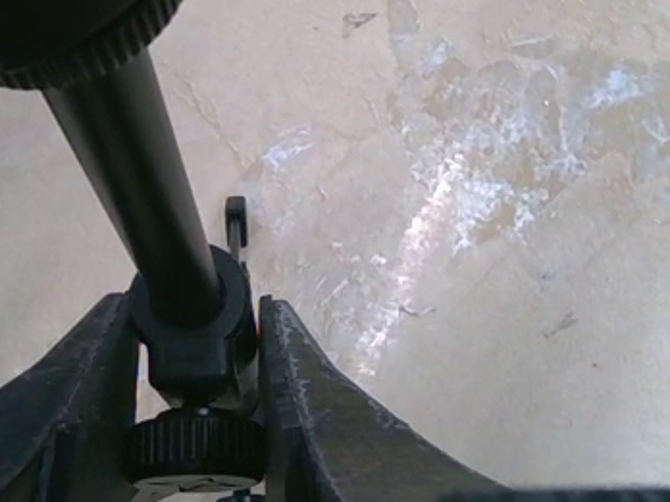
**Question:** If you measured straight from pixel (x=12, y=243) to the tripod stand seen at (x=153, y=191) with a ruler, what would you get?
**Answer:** Around 23 centimetres, point to point.

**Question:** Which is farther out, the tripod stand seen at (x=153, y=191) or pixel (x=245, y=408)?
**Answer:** Pixel (x=245, y=408) is further away.

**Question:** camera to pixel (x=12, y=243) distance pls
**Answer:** That's 31 centimetres.

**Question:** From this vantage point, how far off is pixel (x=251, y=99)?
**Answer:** I'd say 34 centimetres.

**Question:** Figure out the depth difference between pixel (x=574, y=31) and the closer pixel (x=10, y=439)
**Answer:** Pixel (x=574, y=31) is farther by 26 centimetres.

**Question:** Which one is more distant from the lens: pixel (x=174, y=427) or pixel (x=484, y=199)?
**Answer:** Pixel (x=484, y=199) is the farther one.

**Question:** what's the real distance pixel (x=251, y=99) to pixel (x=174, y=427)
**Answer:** Somewhere around 22 centimetres.

